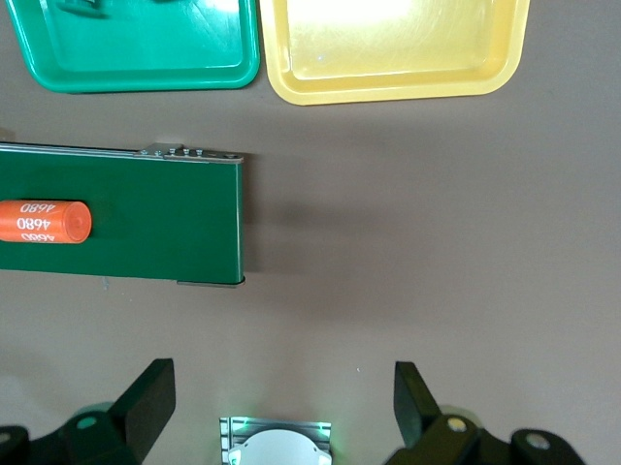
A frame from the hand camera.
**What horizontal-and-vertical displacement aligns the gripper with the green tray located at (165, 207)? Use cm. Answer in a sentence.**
Getting the TCP in line with the green tray located at (165, 207) takes 15.2 cm to the left and 5.9 cm up.

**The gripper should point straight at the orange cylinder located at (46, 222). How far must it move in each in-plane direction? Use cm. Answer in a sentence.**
Before approaching the orange cylinder located at (46, 222), the arm must first move 26.6 cm to the left and 4.6 cm up.

